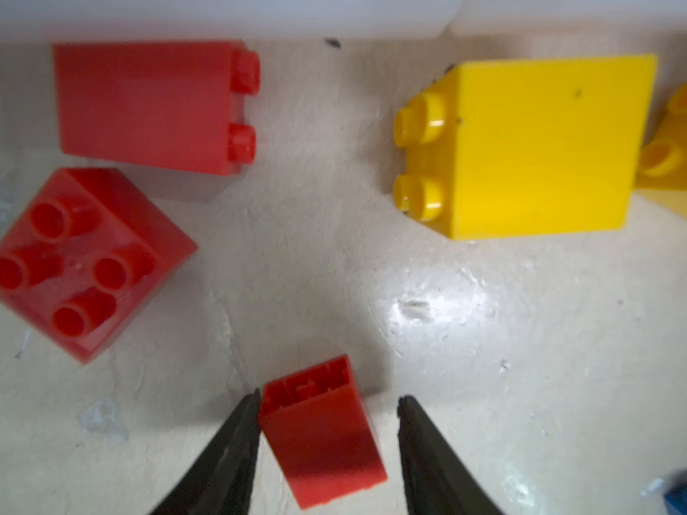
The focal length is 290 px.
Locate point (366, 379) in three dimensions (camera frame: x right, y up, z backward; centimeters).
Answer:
(0.8, -4.2, -10.6)

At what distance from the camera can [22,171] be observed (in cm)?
7.8

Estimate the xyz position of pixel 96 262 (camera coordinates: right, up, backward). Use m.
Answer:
(-0.059, -0.001, -0.066)

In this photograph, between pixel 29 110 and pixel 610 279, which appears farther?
pixel 610 279

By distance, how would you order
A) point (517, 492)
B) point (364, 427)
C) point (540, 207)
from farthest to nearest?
1. point (517, 492)
2. point (364, 427)
3. point (540, 207)

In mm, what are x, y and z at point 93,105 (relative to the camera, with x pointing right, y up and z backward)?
(-58, 33, -64)

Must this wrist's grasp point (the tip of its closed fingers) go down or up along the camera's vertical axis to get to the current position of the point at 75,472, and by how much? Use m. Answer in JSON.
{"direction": "down", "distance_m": 0.027}

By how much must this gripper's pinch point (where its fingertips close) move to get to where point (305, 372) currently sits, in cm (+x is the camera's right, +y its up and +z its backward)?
(-1.0, 1.1, -0.5)

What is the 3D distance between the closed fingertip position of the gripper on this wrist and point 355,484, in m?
0.024

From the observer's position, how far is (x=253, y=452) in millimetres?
88

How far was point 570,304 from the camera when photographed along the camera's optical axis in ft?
0.345

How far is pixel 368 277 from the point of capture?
0.096 metres

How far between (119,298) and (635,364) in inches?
6.94

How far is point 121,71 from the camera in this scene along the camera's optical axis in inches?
2.47

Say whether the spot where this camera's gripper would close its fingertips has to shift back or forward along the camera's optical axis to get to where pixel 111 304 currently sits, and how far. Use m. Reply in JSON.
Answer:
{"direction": "back", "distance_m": 0.024}

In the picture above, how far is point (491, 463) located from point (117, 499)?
5.83 inches

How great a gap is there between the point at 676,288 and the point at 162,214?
6.92 inches

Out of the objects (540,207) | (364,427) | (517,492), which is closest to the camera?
(540,207)

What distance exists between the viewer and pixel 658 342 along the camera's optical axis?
0.113m

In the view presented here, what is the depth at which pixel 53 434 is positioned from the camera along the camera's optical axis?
100mm

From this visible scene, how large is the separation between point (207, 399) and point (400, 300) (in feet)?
0.249

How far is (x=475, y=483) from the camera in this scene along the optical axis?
0.205ft

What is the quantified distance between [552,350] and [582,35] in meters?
0.095

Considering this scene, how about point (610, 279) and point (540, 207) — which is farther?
point (610, 279)

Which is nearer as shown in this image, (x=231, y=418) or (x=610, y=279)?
(x=231, y=418)

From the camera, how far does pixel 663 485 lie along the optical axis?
0.132 m

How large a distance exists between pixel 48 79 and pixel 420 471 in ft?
0.454
